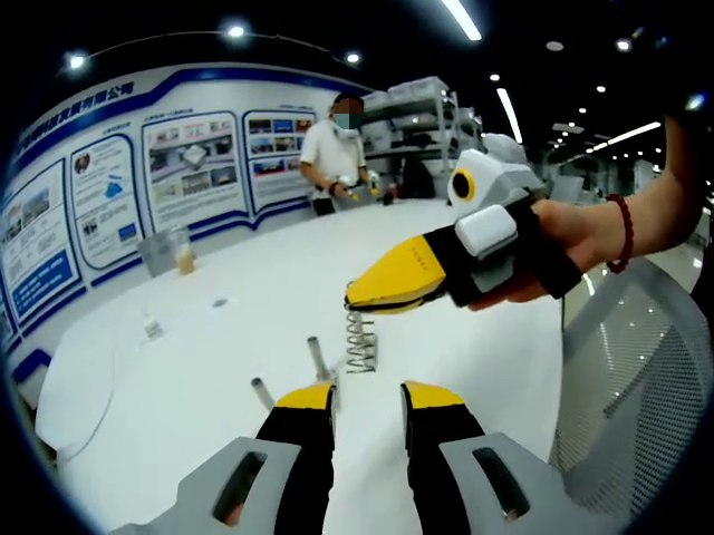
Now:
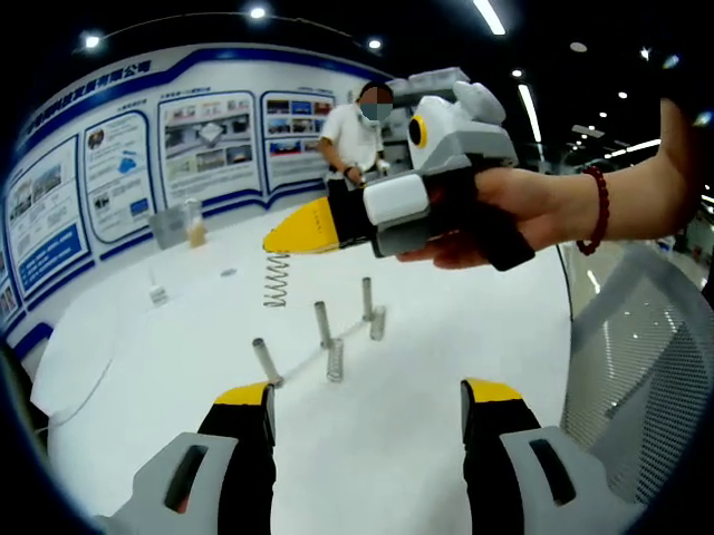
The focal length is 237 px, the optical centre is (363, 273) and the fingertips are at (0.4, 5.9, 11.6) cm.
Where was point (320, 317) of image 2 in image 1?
[314, 352]
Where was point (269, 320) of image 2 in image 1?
[265, 354]
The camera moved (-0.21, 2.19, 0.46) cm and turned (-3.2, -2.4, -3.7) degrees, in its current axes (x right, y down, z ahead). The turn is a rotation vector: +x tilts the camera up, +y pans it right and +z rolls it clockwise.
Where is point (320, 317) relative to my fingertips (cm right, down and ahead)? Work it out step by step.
Match in image 1: (314, 352)
Lens distortion: too large to triangulate
Estimated depth ~ 23.9 cm
Right of the camera = (x - centre x) * depth / focal length = (320 - 363) * 23.9 / 237 = -4.3 cm
Down from the camera = (y - centre y) * depth / focal length = (317 - 273) * 23.9 / 237 = 4.4 cm
From the fingertips = (right, down, depth) - fingertips = (-4.3, 4.4, 23.9) - (0.4, 5.9, 11.6) = (-4.7, -1.5, 12.3) cm
Between the fingers? no
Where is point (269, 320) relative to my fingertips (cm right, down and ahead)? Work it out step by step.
Match in image 1: (265, 354)
Lens distortion: too large to triangulate
Estimated depth ~ 30.8 cm
Right of the camera ~ -13.1 cm
Down from the camera ~ 6.6 cm
From the fingertips = (right, down, depth) - fingertips = (-13.1, 6.6, 30.8) - (0.4, 5.9, 11.6) = (-13.5, 0.7, 19.2) cm
Between the fingers? no
